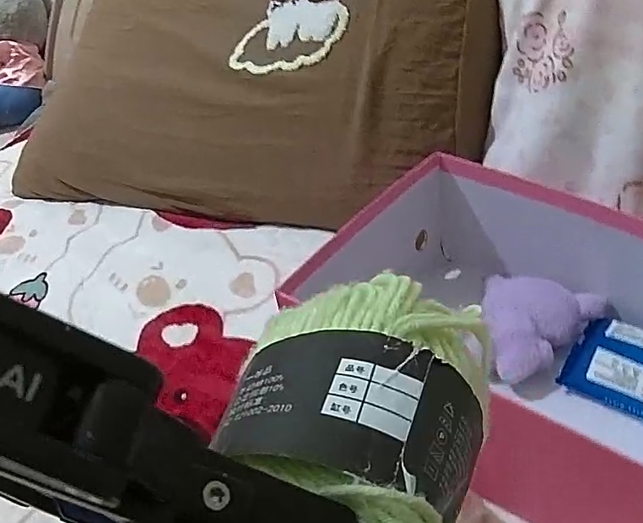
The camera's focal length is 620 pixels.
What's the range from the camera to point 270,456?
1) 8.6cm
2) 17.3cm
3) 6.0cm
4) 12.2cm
4
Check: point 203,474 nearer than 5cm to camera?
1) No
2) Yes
1
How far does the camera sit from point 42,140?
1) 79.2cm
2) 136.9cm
1
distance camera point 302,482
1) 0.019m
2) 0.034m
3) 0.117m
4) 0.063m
3
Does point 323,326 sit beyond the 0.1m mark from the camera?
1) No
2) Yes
2
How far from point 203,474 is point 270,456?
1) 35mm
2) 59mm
1
